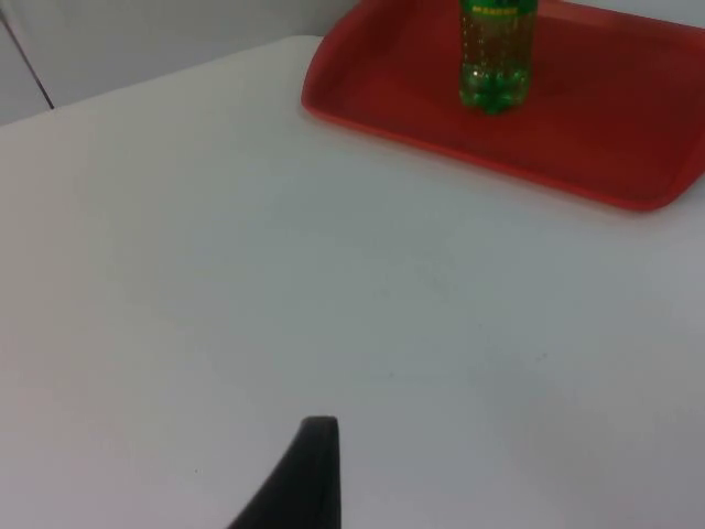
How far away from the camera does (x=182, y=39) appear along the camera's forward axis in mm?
699

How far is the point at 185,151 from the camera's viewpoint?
0.635 m

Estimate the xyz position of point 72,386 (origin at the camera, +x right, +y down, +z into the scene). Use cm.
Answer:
(-20.0, 7.7, 47.9)

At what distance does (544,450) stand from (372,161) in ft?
0.971

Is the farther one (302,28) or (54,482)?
(302,28)

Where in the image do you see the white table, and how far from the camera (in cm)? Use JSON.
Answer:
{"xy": [219, 276], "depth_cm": 53.1}

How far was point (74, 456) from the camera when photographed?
0.444m

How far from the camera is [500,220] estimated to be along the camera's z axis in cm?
53.7

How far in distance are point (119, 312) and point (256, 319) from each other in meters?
0.108

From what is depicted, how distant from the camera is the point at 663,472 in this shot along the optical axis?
397 millimetres

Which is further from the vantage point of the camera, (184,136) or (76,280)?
(184,136)

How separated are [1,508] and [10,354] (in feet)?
0.399

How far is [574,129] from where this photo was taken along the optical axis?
59.3 centimetres

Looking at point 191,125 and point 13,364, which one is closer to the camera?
point 13,364

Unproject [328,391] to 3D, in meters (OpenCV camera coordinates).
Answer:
(-0.019, 0.078, 0.455)

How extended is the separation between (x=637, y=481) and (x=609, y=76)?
1.297 ft

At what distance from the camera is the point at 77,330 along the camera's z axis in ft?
1.677

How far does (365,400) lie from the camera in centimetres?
44.7
